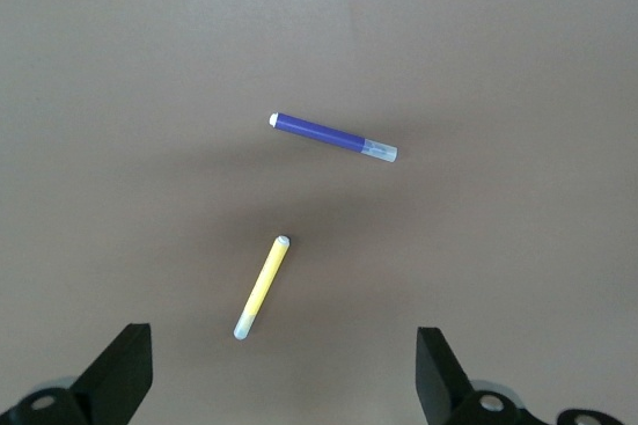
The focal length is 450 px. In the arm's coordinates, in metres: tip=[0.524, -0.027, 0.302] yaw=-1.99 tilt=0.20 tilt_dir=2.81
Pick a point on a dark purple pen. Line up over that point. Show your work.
Dark purple pen: at (334, 138)
Where the gripper would land: (297, 143)
Error right in the image ~ 0.037 m
Error up in the image ~ 0.006 m
Image right, in the arm's axes = (cos(yaw), sin(yaw)) = (cos(-1.99), sin(-1.99)) = (-0.407, -0.913)
Image up, in the arm's axes = (-sin(yaw), cos(yaw)) = (0.913, -0.407)
Move = error right * image right + error up * image up = 0.037 * (-0.407, -0.913) + 0.006 * (0.913, -0.407) = (-0.010, -0.036) m
Goal = tip + move = (0.524, -0.027) + (-0.010, -0.036) = (0.514, -0.063) m
Length of the move = sqrt((-0.010)**2 + (-0.036)**2) = 0.037 m
Lined up already (within 0.02 m)? 0.037 >= 0.02, so no
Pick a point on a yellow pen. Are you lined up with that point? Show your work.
Yellow pen: at (262, 287)
Where the gripper would land: (297, 143)
Error right in the image ~ -0.044 m
Error up in the image ~ -0.157 m
Image right, in the arm's axes = (cos(yaw), sin(yaw)) = (cos(-1.99), sin(-1.99)) = (-0.407, -0.913)
Image up, in the arm's axes = (-sin(yaw), cos(yaw)) = (0.913, -0.407)
Move = error right * image right + error up * image up = -0.044 * (-0.407, -0.913) + (-0.157) * (0.913, -0.407) = (-0.125, 0.104) m
Goal = tip + move = (0.524, -0.027) + (-0.125, 0.104) = (0.399, 0.077) m
Length of the move = sqrt((-0.125)**2 + 0.104**2) = 0.163 m
Lined up (within 0.02 m)? 0.163 >= 0.02, so no
